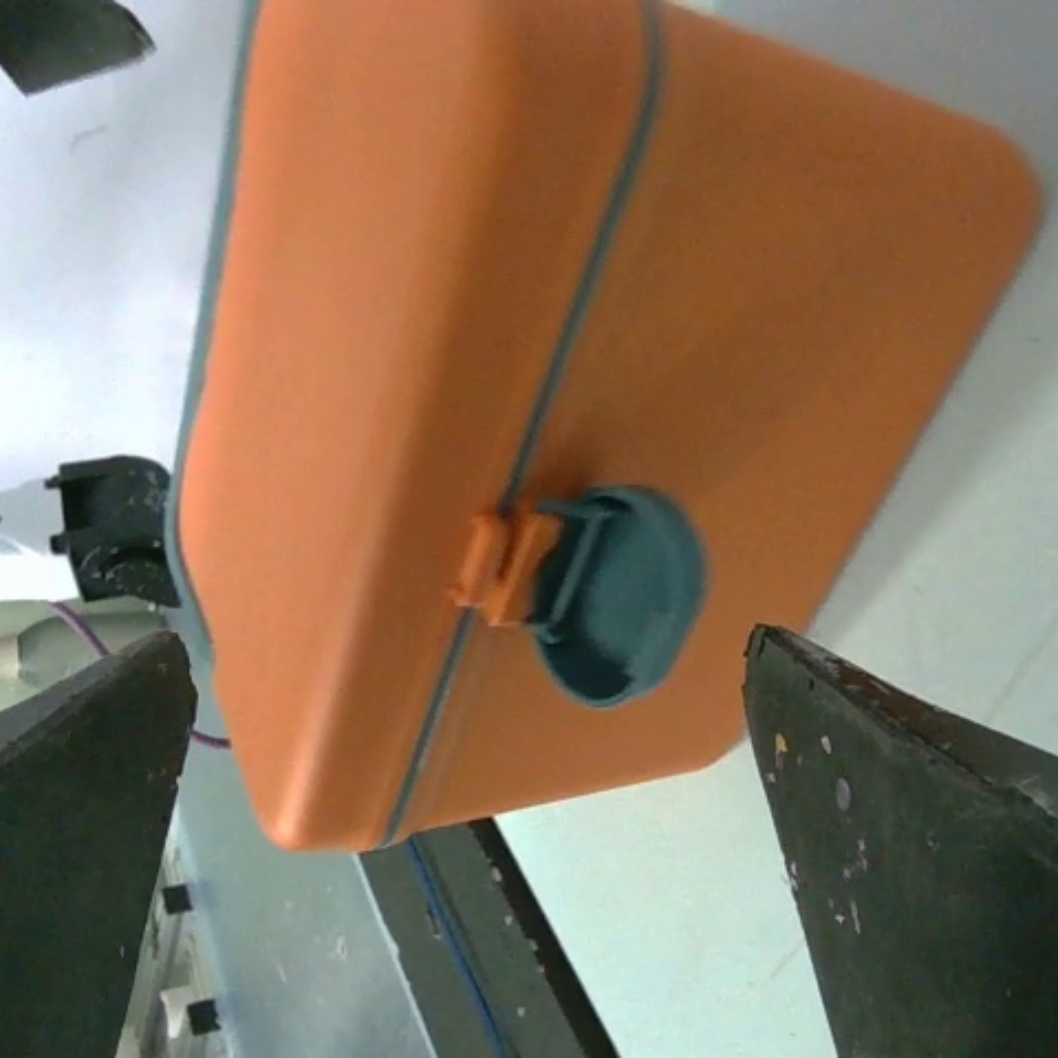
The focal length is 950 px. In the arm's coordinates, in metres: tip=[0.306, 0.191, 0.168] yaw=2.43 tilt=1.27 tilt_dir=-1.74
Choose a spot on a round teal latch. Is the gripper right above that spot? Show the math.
Round teal latch: pixel (622, 578)
Spot straight below the gripper: (1021, 628)
Gap right in the picture ≈ -0.020 m
Gap up in the picture ≈ 0.011 m
Picture right, in the arm's axes = (cos(yaw), sin(yaw)) = (cos(2.43), sin(2.43)) = (-0.757, 0.653)
Picture up, in the arm's axes = (-sin(yaw), cos(yaw)) = (-0.653, -0.757)
Move = gap right × picture right + gap up × picture up = -0.020 × (-0.757, 0.653) + 0.011 × (-0.653, -0.757) = (0.008, -0.021) m
New position = tip + move = (0.306, 0.191) + (0.008, -0.021) = (0.314, 0.170) m
Length of the move = √(0.008² + (-0.021)²) = 0.022 m
Lined up (within 0.02 m)? 0.022 ≥ 0.02, so no
